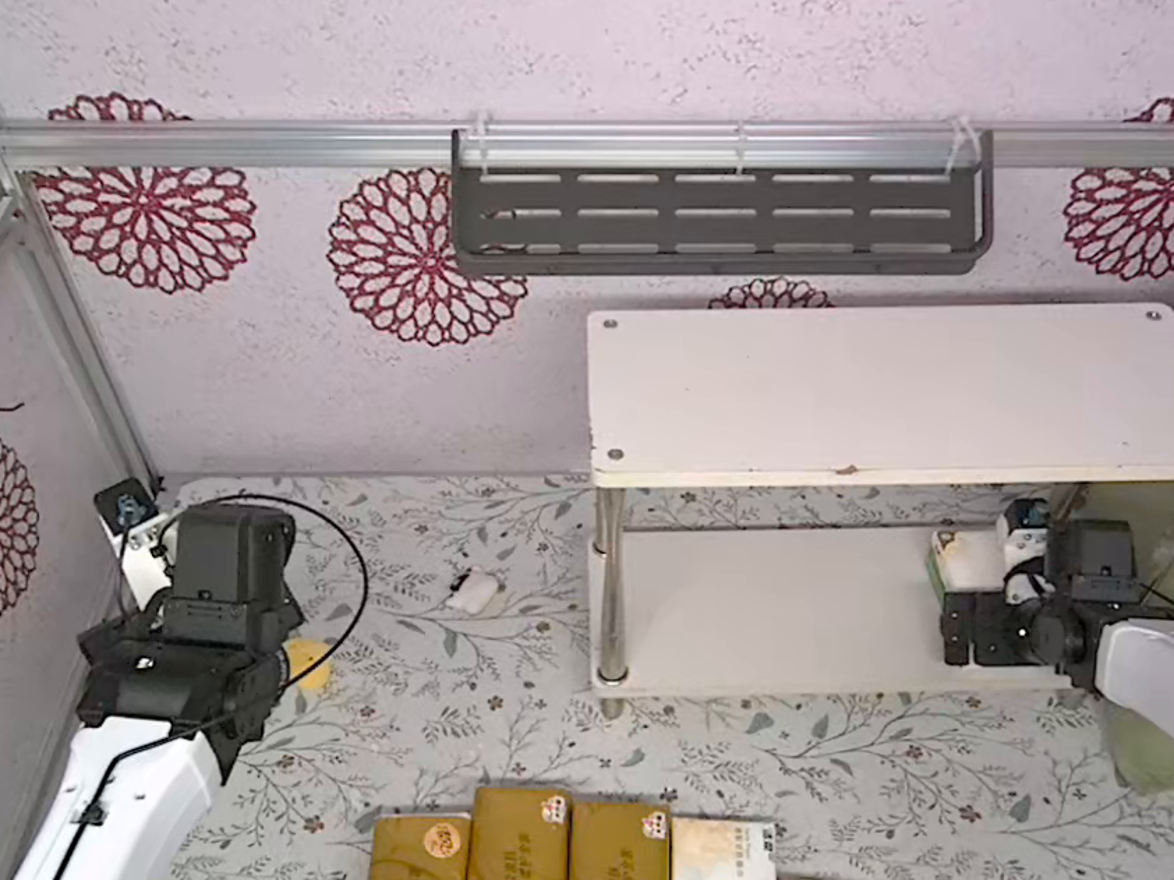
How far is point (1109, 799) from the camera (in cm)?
97.6
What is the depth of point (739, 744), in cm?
101.6
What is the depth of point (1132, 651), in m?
0.69
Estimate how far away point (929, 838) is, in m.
0.95
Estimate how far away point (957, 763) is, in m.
1.00
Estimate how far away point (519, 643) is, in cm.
109.2
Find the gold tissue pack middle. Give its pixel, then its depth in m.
(519, 843), 0.865 m
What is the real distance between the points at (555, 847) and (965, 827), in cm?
38.6
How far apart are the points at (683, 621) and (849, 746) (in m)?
0.20
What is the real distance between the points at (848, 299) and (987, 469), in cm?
41.2
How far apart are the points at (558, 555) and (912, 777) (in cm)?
44.4
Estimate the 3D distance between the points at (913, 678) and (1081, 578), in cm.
21.7
